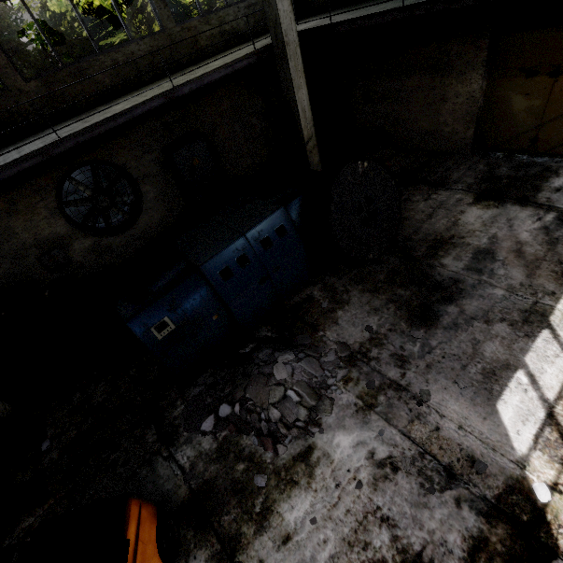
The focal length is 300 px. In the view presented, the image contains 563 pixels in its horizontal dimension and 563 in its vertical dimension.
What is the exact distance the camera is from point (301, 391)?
194 inches

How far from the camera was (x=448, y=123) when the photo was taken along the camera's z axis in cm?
888

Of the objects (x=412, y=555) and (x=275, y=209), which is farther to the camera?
(x=275, y=209)

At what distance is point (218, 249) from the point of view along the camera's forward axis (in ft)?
18.1

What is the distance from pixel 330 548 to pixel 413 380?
2.52 m

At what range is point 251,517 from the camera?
4068 millimetres

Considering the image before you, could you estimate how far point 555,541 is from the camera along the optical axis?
10.7ft

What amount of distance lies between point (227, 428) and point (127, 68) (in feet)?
29.7

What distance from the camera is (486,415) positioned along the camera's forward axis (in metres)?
4.21

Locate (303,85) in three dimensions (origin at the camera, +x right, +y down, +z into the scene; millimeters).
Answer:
(591, -5255, 7988)

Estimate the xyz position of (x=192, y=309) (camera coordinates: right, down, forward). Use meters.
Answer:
(-1.61, 0.51, 5.38)

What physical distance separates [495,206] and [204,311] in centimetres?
704

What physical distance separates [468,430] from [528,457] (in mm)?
654

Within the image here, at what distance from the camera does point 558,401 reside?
13.5 ft

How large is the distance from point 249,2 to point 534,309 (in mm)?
11150

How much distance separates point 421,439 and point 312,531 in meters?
1.88

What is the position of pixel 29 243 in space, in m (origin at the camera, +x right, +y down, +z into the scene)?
(-6.69, -1.01, 7.81)

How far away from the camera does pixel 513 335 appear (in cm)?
489

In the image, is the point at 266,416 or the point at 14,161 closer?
the point at 266,416

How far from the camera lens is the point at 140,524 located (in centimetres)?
346

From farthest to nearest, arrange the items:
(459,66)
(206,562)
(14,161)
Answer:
(459,66)
(14,161)
(206,562)

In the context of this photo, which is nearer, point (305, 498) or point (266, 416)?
point (305, 498)

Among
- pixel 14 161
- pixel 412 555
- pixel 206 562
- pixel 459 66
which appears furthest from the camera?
pixel 459 66
